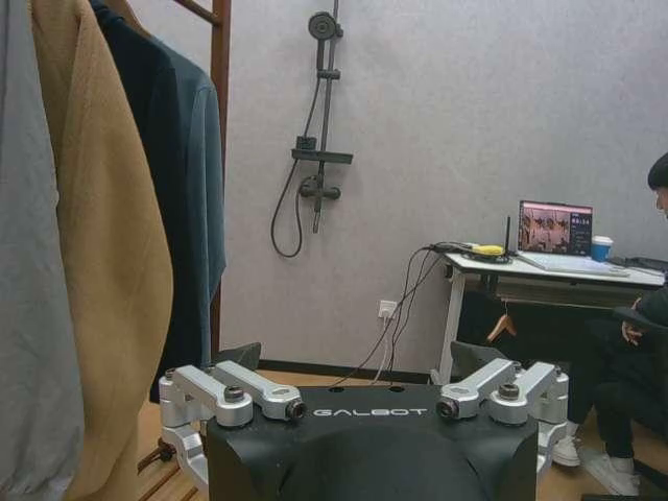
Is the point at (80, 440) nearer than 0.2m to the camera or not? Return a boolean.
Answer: False
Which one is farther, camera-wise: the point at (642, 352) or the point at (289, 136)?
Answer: The point at (289, 136)
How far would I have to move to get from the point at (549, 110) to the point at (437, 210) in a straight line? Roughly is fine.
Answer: 0.7m
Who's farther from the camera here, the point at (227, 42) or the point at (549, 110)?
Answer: The point at (549, 110)
